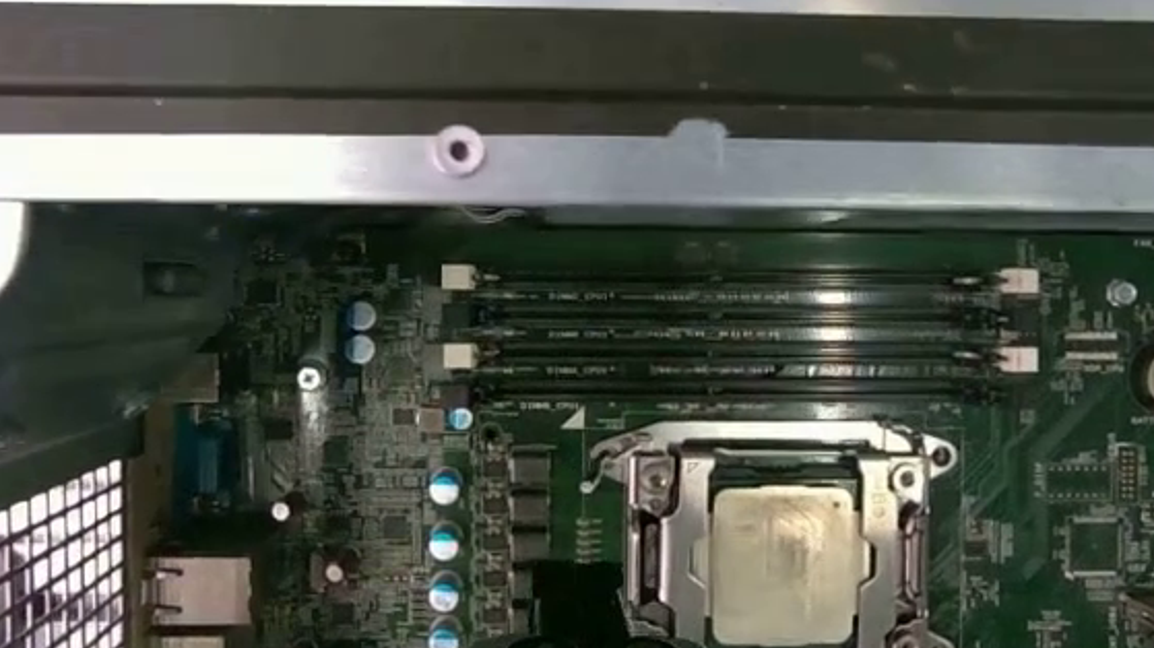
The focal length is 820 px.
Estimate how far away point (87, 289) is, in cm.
11.9
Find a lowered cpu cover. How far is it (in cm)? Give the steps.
Pixel: (894, 560)
Edges: (621, 547), (925, 550)
Apparent size = √((925 − 621)² + (550 − 547)²) = 304 px
Real size ≈ 8.3 cm
Depth = focal length × real size / apparent size = 820 × 8.3 / 304 = 22.4 cm
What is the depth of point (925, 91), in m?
0.077
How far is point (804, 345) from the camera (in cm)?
22.7
